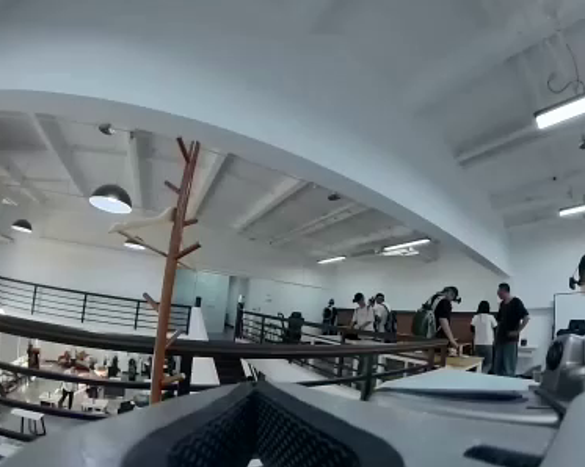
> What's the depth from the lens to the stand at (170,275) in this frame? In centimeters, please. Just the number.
64.4
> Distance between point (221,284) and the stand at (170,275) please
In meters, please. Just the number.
6.185
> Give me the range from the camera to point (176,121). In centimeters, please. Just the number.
122.4
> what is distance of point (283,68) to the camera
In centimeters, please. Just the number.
175.3
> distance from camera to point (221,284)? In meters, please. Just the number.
6.458
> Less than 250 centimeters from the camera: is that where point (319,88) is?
Yes.
